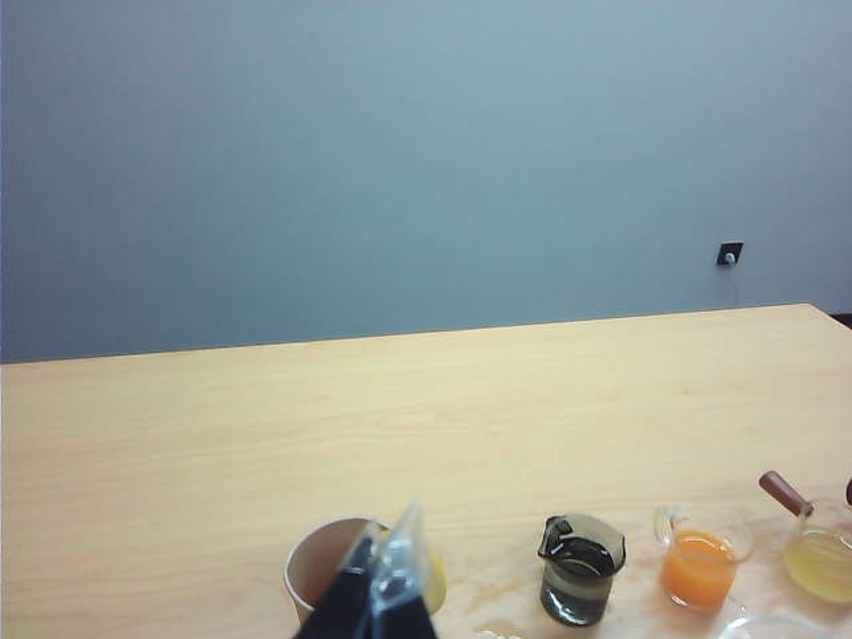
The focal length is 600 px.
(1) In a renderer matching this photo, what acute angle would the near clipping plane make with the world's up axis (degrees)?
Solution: 27
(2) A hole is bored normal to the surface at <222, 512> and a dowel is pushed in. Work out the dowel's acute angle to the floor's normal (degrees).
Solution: 0
